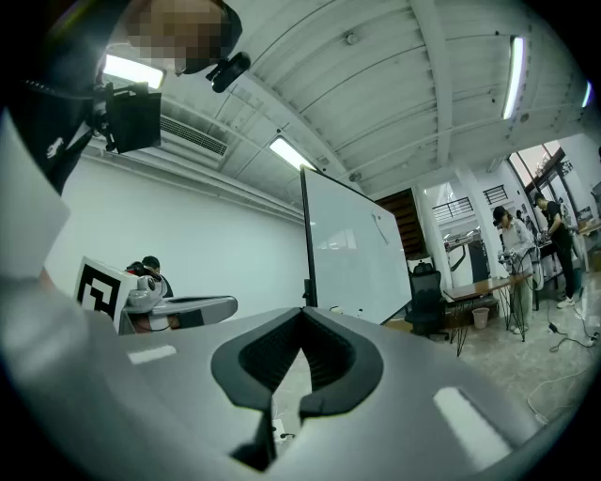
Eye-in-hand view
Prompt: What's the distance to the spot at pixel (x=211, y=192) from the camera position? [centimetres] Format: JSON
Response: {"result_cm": 210}

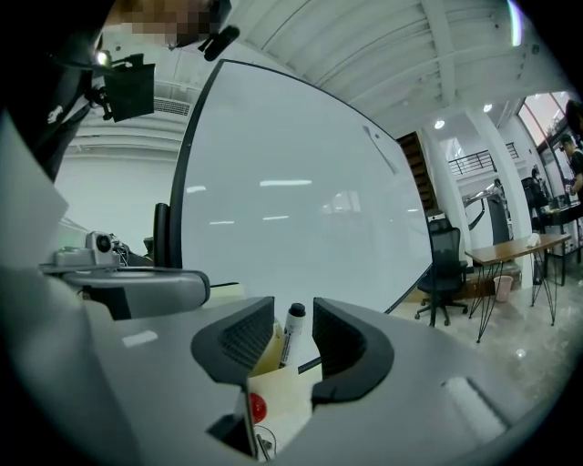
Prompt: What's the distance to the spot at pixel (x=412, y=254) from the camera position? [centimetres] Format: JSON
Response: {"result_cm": 49}

